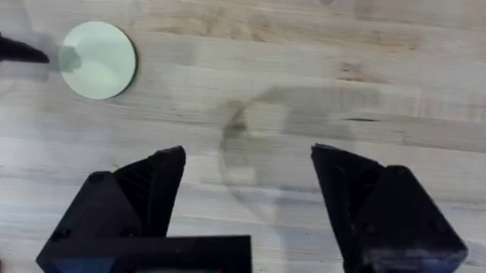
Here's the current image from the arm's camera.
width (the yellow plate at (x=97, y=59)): 0.121 m.
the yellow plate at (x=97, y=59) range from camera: 0.422 m.
